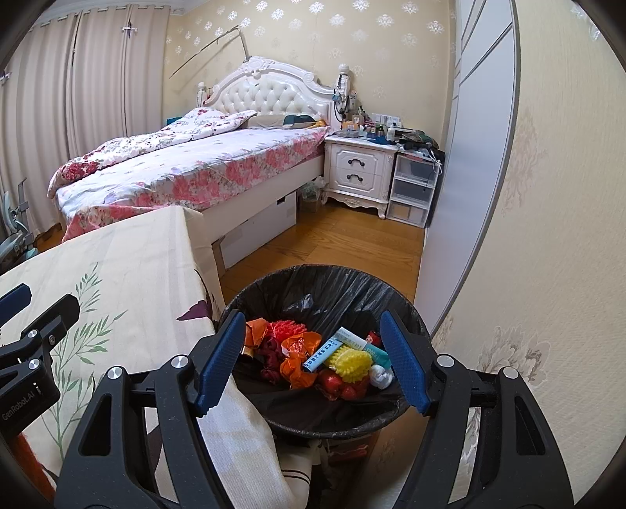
Measured from the camera, the farther of the point at (136,229) and the point at (186,161) is the point at (186,161).
Measured from the camera, the farther of the point at (289,332) and the point at (518,242) is the point at (289,332).
Measured from the camera, the farther of the point at (232,162) and the point at (449,347) is the point at (232,162).
The point at (241,246) sits 128.1 centimetres from the camera.
